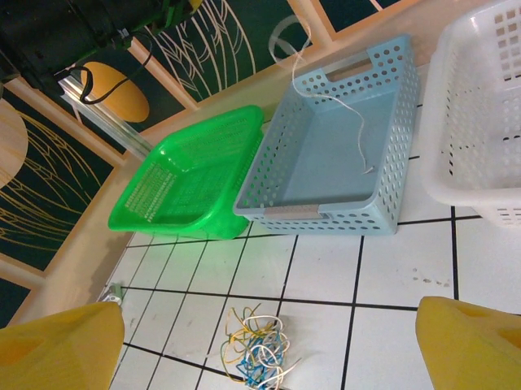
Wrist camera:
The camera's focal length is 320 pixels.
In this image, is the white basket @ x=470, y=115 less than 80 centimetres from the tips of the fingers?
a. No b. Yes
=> b. Yes
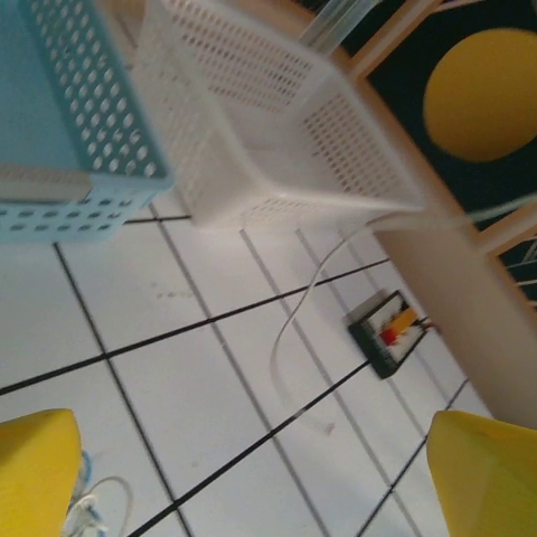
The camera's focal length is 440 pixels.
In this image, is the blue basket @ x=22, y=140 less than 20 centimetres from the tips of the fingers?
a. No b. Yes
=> a. No
